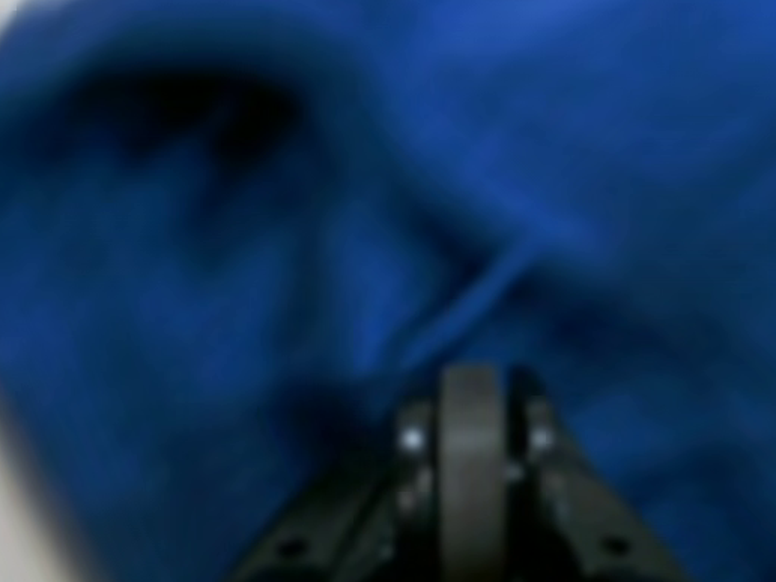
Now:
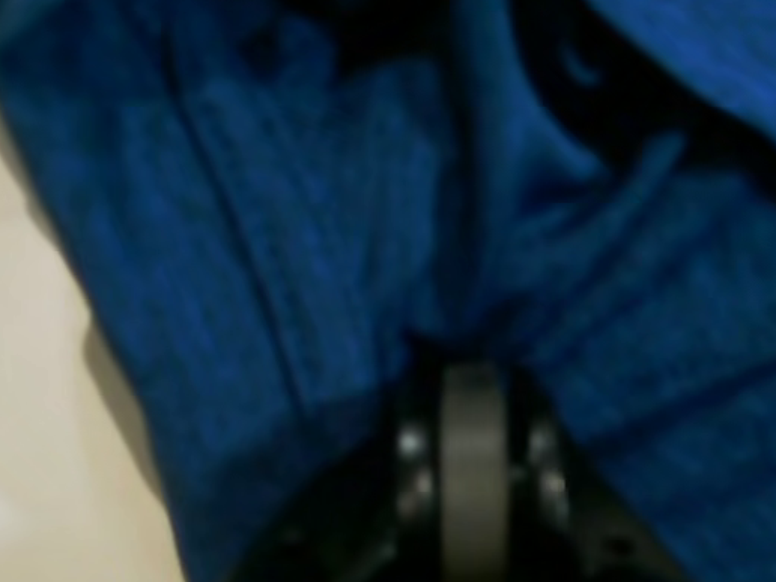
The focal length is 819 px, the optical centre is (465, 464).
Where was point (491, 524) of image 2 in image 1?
moved
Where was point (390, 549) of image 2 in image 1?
on the gripper
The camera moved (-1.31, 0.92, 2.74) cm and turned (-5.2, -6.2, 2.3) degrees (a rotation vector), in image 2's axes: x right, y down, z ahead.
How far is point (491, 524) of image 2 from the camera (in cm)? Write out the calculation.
In image 1: it moved, so can't triangulate
Estimated depth ≈ 9.6 cm
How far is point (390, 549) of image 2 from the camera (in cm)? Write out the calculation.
In image 1: it moves with the camera, so can't triangulate
Estimated depth ≈ 9.2 cm
